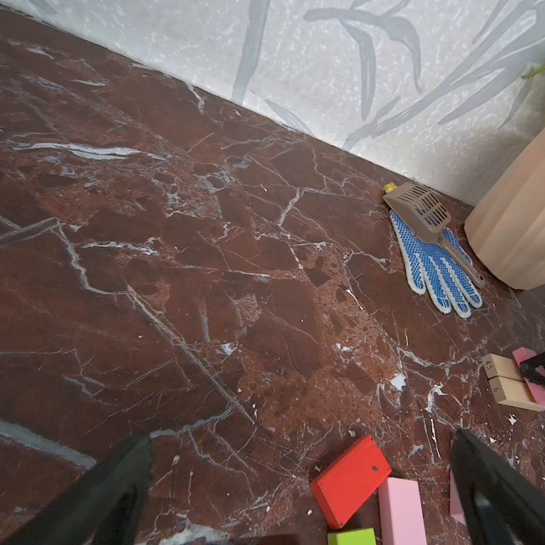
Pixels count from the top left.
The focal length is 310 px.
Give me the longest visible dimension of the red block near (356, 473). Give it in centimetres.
6.1cm

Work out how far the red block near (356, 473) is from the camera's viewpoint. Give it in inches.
8.9in

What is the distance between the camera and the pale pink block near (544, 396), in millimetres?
348mm

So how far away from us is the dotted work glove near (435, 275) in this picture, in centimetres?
42.7cm

